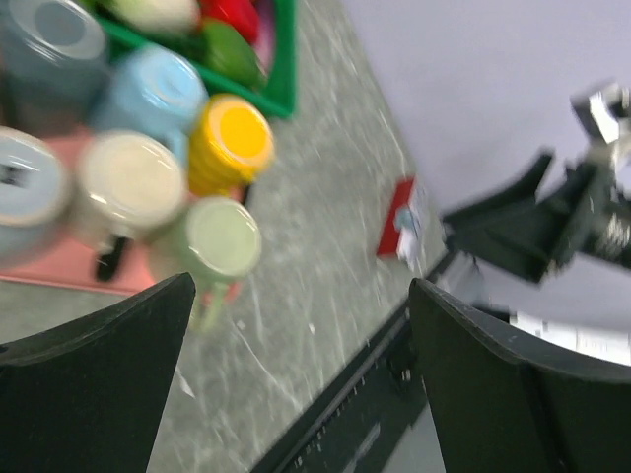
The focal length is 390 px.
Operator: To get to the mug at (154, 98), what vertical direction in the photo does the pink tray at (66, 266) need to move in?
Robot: up
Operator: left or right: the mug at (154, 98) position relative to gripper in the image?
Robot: left
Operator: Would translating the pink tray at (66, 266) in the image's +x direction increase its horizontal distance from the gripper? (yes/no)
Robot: no
